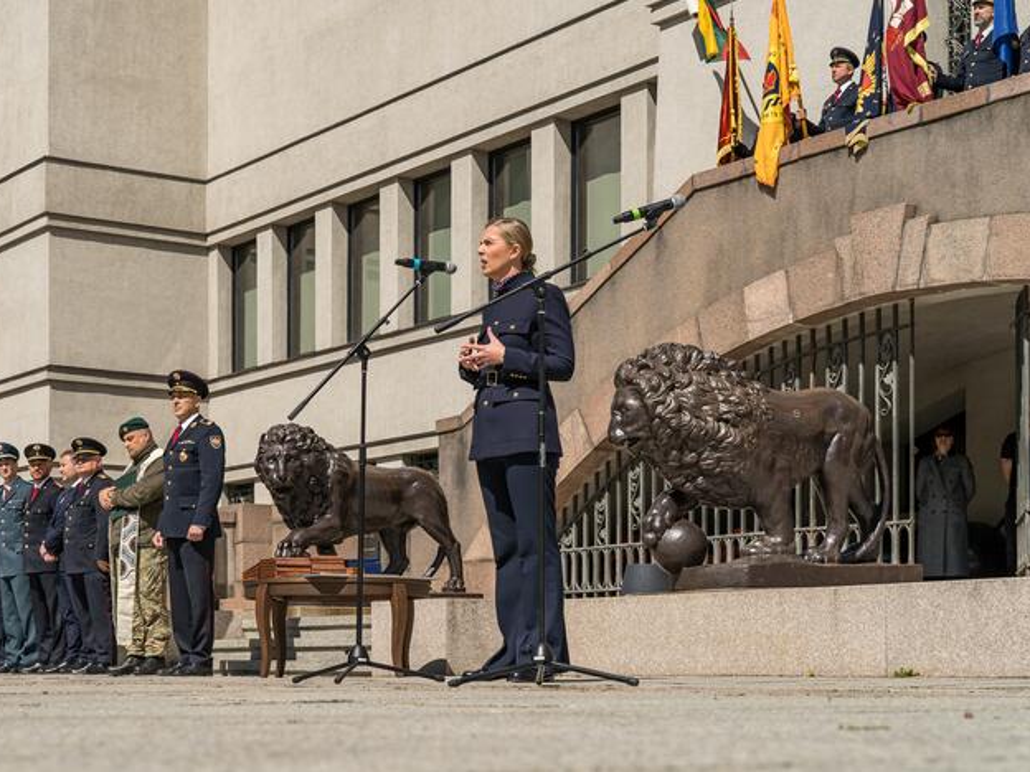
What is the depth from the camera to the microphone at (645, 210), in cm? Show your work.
Opposite edges: (613, 223), (685, 201)
Real span across the view ≈ 35.4 cm
Span in the image = √((685 − 613)² + (223 − 201)²) = 75 px
Focal length ≈ 1990 px
Distance = focal length × real span ÷ span in the image = 1990 × 35.4 ÷ 75 = 939.3 cm
